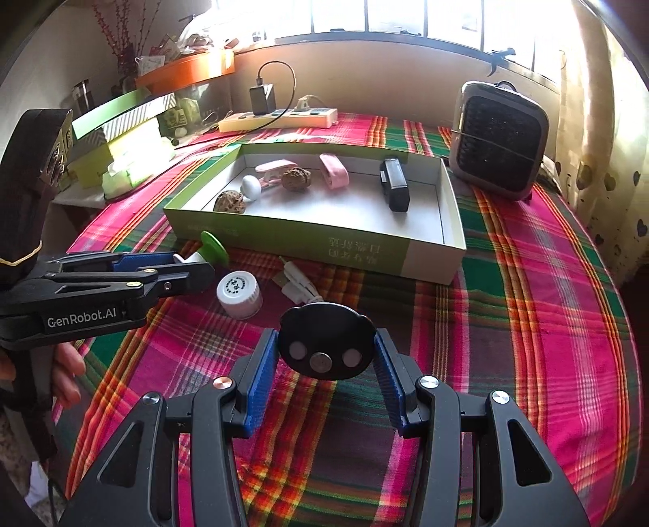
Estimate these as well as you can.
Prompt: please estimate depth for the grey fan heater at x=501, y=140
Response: 195 millimetres

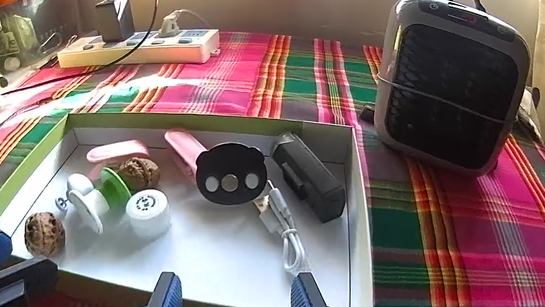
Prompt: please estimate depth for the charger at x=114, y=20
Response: 408 millimetres

